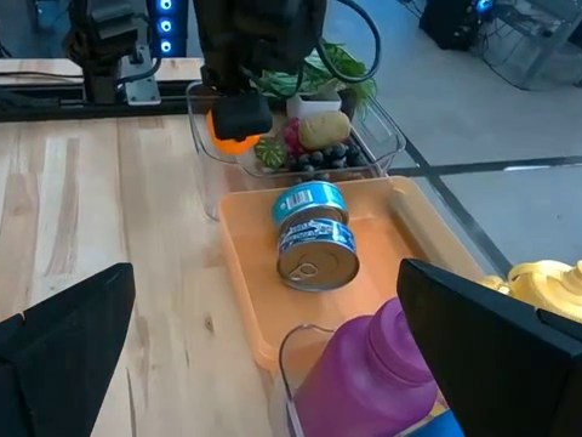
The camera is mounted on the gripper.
Question: Can you estimate how wide the can seen at <317, 244> actually is? In cm, please. Round it. Say it as you would aloud.
Answer: eight centimetres

Question: Say which is nearer to the lens: the orange bin or the can seen at <317, 244>.
Answer: the can

